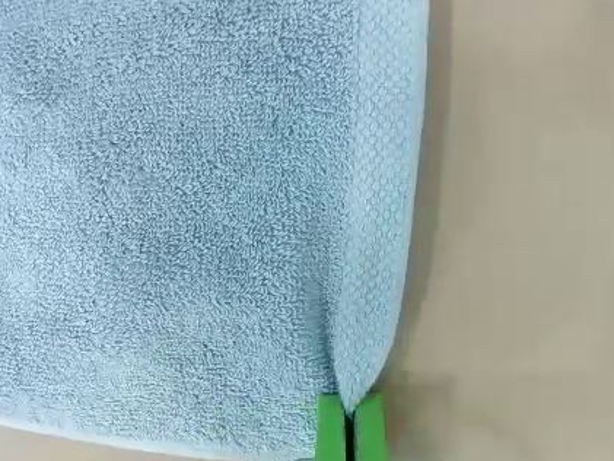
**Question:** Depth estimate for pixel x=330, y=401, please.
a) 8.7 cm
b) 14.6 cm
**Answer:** b

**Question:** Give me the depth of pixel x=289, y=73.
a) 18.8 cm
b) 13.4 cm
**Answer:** b

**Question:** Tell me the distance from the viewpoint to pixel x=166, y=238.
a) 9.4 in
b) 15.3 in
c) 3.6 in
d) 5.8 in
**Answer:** d

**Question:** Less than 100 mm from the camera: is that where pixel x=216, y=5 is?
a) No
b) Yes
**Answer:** a

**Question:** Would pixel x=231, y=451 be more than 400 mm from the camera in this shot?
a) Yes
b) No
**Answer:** b

